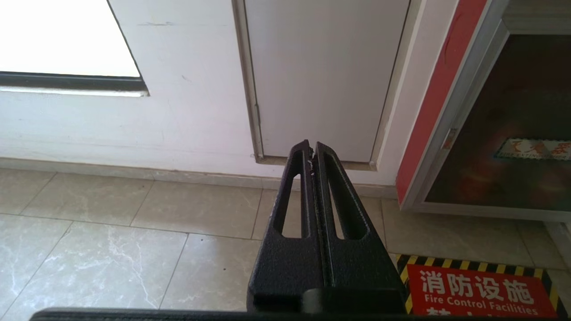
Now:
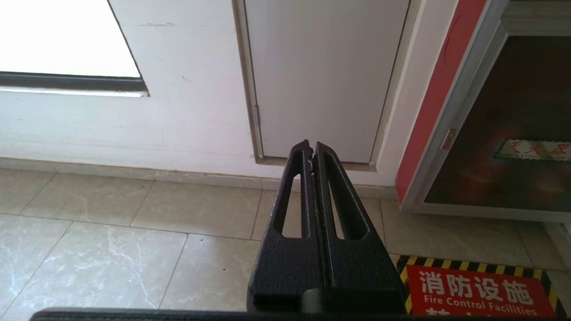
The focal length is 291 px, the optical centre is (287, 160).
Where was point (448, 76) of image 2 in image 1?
[448, 75]
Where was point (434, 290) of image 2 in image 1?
[435, 290]
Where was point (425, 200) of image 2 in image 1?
[426, 200]
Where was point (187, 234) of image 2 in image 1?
[187, 234]
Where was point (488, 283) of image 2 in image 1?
[488, 283]
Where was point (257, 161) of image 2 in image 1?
[257, 161]
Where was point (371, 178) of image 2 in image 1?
[372, 177]
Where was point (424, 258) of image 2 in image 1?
[425, 258]
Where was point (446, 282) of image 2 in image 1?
[447, 282]
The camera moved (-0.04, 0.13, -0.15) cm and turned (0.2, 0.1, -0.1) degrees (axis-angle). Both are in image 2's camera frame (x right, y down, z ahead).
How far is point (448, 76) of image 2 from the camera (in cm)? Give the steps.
Match in image 1: (448, 75)
Lens distortion: small
With the camera's turn undone = (448, 75) rotated by (-0.2, -0.1, 0.1) degrees = (447, 76)
Disparity in x = 447 − 448 = -1 px, too small to triangulate
Depth by eye ≈ 84.7 cm
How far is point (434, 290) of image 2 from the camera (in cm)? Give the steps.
Match in image 1: (435, 290)
Lens distortion: small
With the camera's turn undone = (435, 290) rotated by (-0.2, -0.1, 0.1) degrees = (434, 291)
Disparity in y = 291 − 290 = 1 px, too small to triangulate
Depth by eye ≈ 114.0 cm
